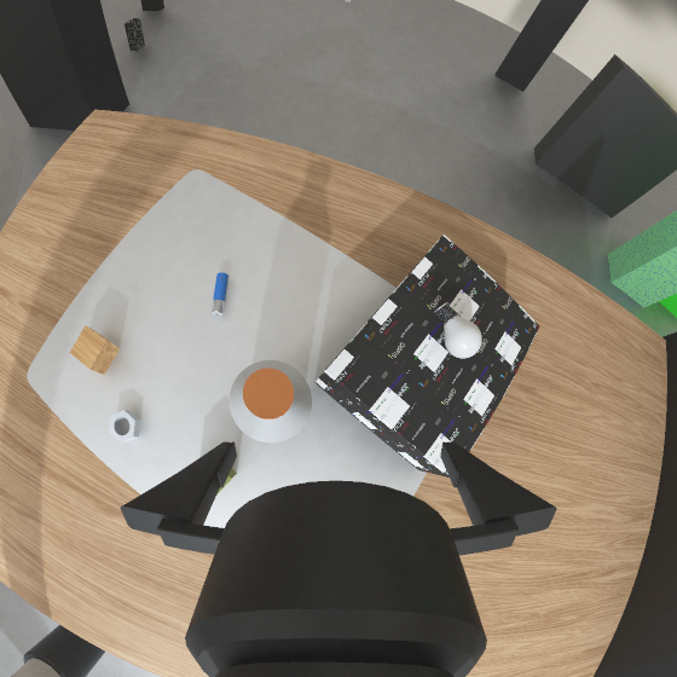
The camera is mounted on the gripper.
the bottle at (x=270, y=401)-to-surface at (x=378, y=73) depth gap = 132.0 cm.
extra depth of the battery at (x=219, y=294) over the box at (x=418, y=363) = 5.5 cm.
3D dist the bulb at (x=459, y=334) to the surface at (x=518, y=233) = 132.9 cm.
